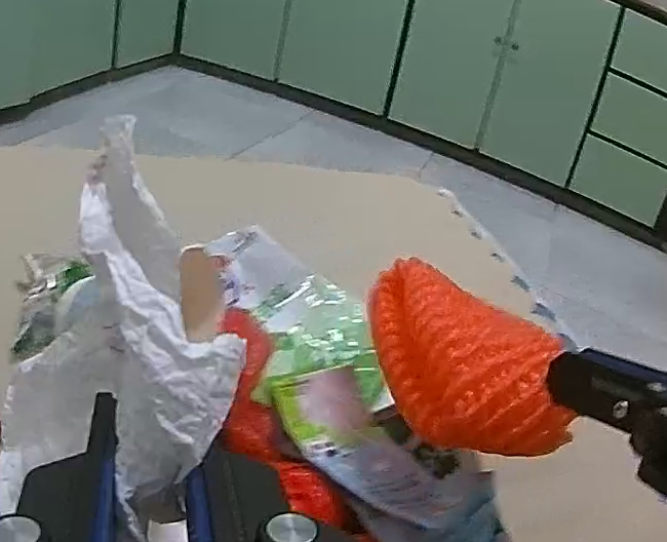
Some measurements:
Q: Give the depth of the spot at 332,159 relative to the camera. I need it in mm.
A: 2012 mm.
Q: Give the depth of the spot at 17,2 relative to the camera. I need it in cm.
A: 156.3 cm.
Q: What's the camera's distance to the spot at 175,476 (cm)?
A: 9.9 cm.
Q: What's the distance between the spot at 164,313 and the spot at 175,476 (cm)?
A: 3.0 cm.
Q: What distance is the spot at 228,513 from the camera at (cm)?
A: 8.4 cm.
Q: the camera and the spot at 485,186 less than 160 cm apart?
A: No.
